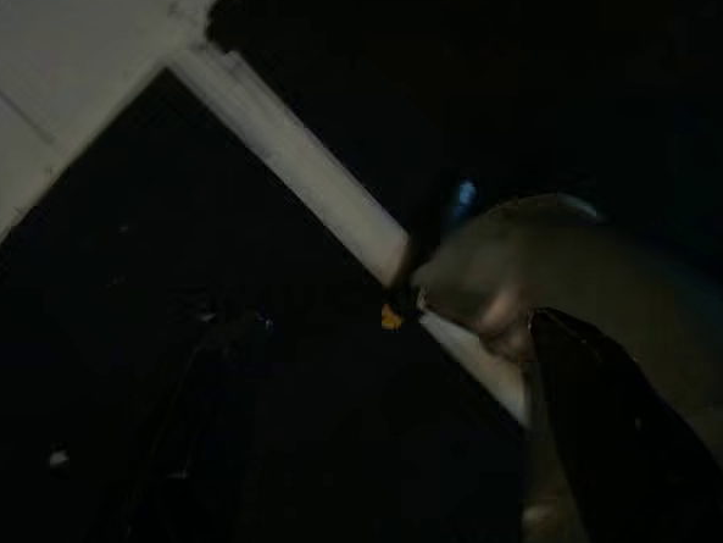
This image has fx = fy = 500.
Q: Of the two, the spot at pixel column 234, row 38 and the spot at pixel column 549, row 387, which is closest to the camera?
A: the spot at pixel column 549, row 387
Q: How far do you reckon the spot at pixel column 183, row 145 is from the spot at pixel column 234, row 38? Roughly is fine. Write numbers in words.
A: six inches
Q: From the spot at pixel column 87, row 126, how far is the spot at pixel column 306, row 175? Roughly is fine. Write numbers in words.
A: thirteen inches
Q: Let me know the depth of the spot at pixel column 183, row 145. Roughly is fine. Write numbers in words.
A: twenty-seven inches
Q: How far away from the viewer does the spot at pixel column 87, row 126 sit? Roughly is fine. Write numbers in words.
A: twenty-seven inches
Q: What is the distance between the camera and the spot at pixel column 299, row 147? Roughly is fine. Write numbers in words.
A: twenty-six inches
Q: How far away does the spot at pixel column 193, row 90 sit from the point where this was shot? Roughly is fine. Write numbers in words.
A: twenty-six inches
